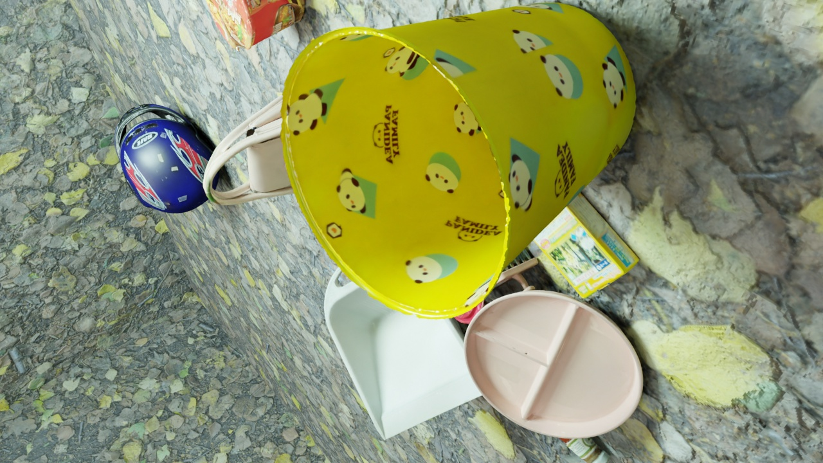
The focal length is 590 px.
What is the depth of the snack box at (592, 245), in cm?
67.9
